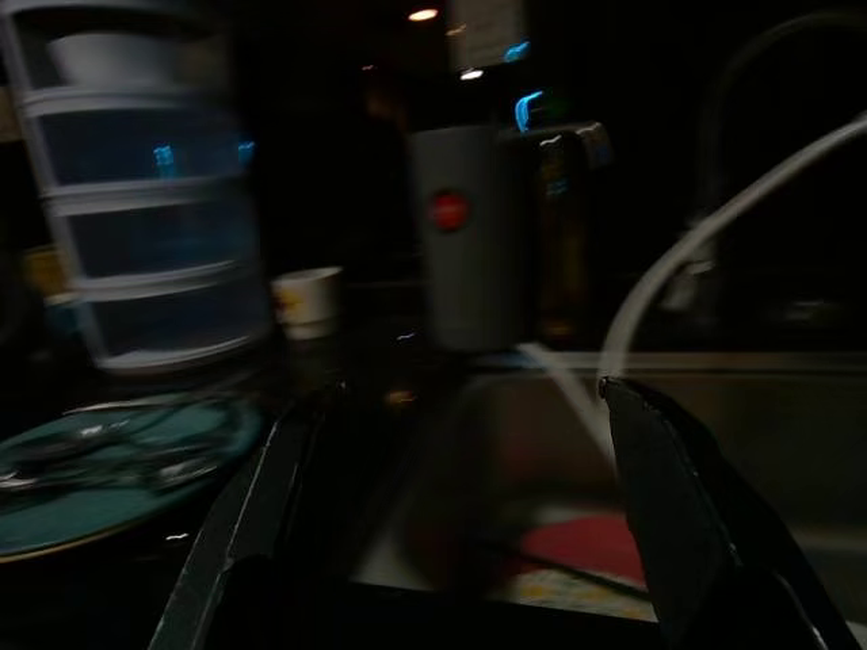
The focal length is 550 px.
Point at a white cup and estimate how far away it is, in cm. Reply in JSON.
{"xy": [308, 294], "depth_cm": 70.9}
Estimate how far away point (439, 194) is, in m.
0.57
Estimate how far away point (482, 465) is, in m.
0.58
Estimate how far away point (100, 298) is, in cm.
63.9
